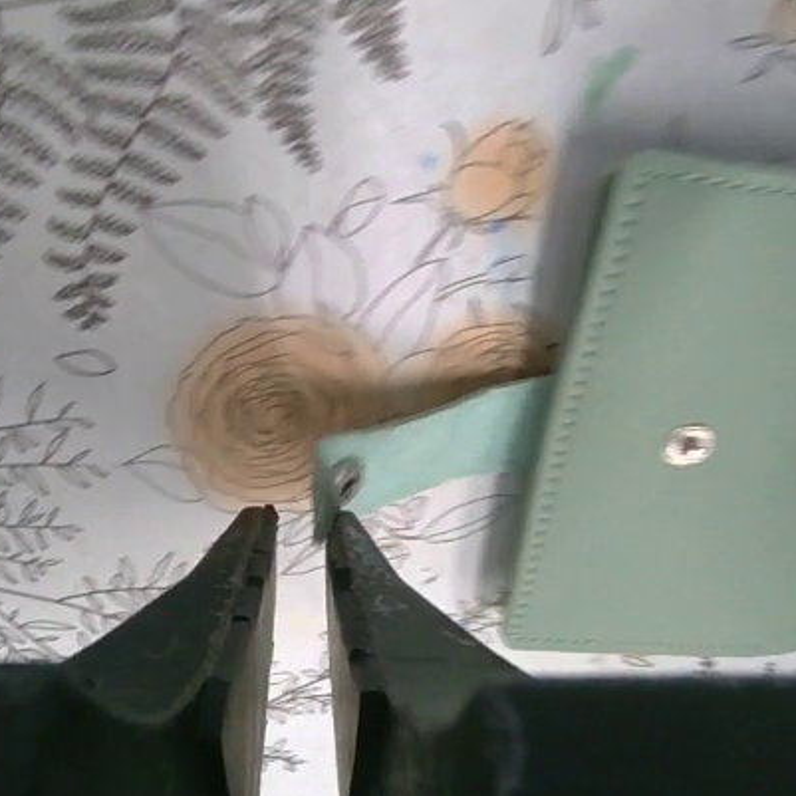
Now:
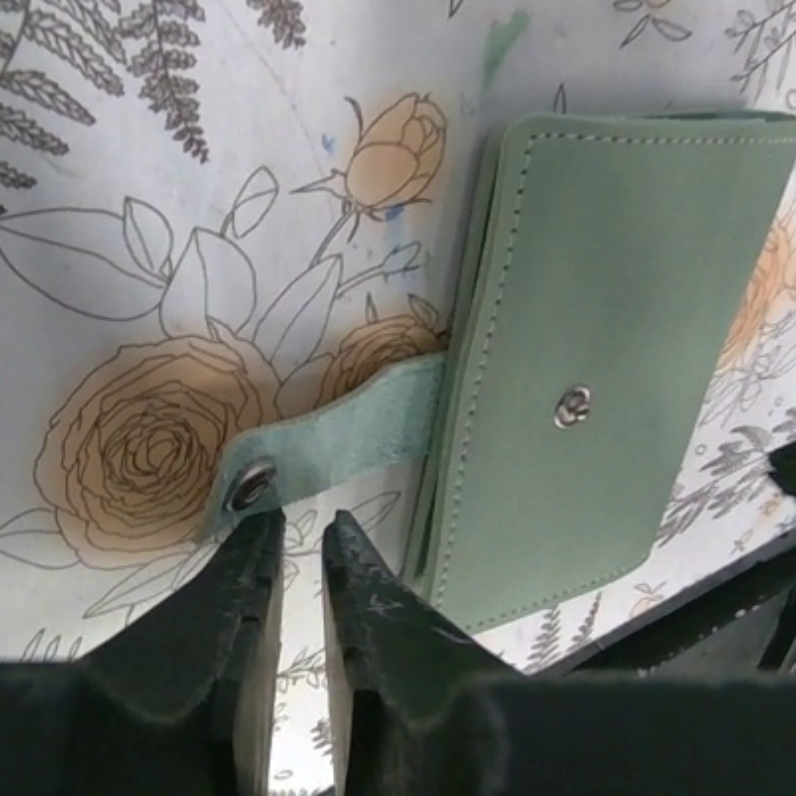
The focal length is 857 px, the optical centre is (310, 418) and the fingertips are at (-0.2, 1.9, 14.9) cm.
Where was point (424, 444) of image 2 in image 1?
[527, 458]
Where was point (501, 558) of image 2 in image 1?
[599, 585]
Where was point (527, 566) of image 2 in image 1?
[632, 601]
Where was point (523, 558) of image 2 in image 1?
[627, 591]
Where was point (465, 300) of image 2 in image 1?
[569, 317]
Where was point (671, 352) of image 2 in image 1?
out of view
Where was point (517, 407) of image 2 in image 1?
[619, 436]
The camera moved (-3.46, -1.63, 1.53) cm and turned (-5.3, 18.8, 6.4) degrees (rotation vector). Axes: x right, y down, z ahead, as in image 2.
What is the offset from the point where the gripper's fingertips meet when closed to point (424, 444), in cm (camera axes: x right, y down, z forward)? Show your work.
Match in image 1: (527, 458)
Lens distortion: small
Without the rotation = (527, 458) rotated by (5.3, -18.8, -6.4) degrees = (240, 370)
Parallax in x = 240 - 424 = -184 px
Pixels from centre = 240 - 310 = -70 px
Depth = (focal length * move right - pixels from centre * move ahead) / parallax = (857 * (-3.46) - (-70) * 1.53) / (-184) = (-2965.22 - (-107.1)) / (-184) = -2858.12 / (-184) = 15.5 cm
Right of the camera = (x - centre x) * depth / focal length = (424 - 310) * 15.5 / 857 = 2.1 cm
Down from the camera = (y - centre y) * depth / focal length = (444 - 418) * 15.5 / 857 = 0.5 cm
From the fingertips = (right, down, depth) - fingertips = (2.1, 0.5, 15.5) - (-0.2, 1.9, 14.9) = (2.3, -1.4, 0.6) cm
Between the fingers? maybe
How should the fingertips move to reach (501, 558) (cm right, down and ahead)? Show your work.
Match in image 1: (599, 585)
Lens distortion: small
Without the rotation = (599, 585) rotated by (5.3, -18.8, -6.4) degrees = (317, 481)
Parallax in x = 317 - 501 = -184 px
Pixels from centre = 317 - 310 = 7 px
Depth = (focal length * move right - pixels from centre * move ahead) / parallax = (857 * (-3.46) - 7 * 1.53) / (-184) = (-2965.22 - 10.71) / (-184) = -2975.93 / (-184) = 16.2 cm
Right of the camera = (x - centre x) * depth / focal length = (501 - 310) * 16.2 / 857 = 3.6 cm
Down from the camera = (y - centre y) * depth / focal length = (558 - 418) * 16.2 / 857 = 2.6 cm
From the fingertips = (right, down, depth) - fingertips = (3.6, 2.6, 16.2) - (-0.2, 1.9, 14.9) = (3.8, 0.7, 1.3) cm
Between the fingers? maybe
